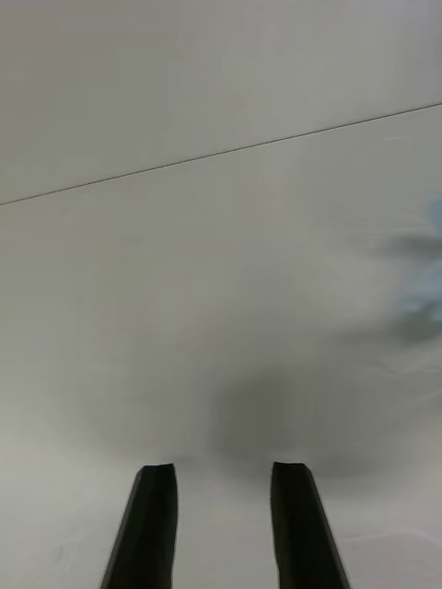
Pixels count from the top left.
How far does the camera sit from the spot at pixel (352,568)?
0.110 m
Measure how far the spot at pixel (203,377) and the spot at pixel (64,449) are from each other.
0.059 m
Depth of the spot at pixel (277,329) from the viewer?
0.097 m
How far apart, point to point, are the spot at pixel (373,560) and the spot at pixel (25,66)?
0.171 m
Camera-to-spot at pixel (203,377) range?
0.105 m
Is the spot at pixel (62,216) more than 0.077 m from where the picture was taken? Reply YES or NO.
YES
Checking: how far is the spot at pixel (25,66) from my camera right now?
0.094 m
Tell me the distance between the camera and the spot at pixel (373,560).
0.107 m
